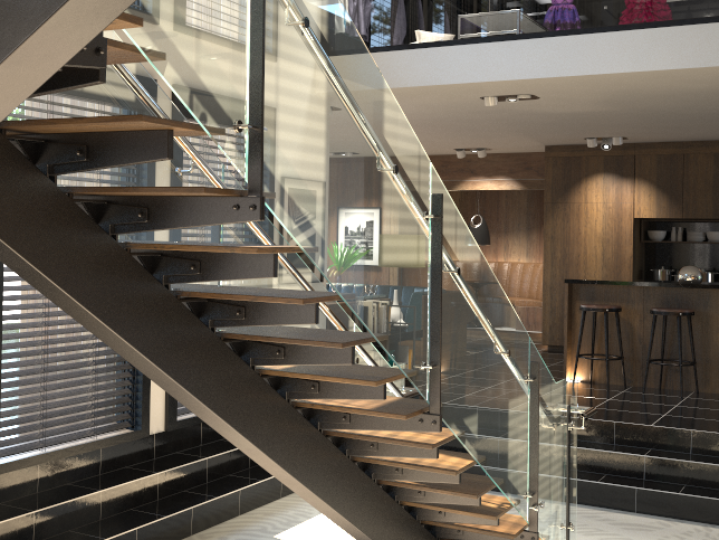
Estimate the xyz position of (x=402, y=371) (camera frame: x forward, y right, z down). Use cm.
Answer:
(408, 17, 41)

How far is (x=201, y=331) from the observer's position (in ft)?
12.1

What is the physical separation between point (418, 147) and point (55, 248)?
5.67 feet

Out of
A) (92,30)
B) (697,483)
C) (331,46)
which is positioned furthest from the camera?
(697,483)

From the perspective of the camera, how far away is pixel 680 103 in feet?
30.4

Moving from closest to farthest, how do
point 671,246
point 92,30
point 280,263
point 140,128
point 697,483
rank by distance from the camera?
point 92,30 < point 140,128 < point 280,263 < point 697,483 < point 671,246

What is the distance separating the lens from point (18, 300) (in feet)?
18.7

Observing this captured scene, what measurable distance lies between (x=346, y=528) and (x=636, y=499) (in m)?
3.20

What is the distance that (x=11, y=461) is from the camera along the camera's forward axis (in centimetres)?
567

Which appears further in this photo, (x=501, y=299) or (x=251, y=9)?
(x=501, y=299)

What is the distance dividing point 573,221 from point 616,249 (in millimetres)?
659

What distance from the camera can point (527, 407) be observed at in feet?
18.4

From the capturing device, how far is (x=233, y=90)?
291 cm

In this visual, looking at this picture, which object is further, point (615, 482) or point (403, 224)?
point (615, 482)

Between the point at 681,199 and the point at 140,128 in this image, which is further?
the point at 681,199

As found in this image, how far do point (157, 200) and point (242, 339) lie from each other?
0.87 metres

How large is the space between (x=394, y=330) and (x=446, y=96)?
5344 mm

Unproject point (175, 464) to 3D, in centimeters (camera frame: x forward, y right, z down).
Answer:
(678, -126, 133)

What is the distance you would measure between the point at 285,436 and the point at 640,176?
9.58m

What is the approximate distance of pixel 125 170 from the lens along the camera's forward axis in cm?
411

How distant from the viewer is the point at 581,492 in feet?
24.9

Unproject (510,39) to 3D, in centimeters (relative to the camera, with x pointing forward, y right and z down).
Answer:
(810, 123, -187)

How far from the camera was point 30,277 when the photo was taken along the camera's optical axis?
9.79 feet
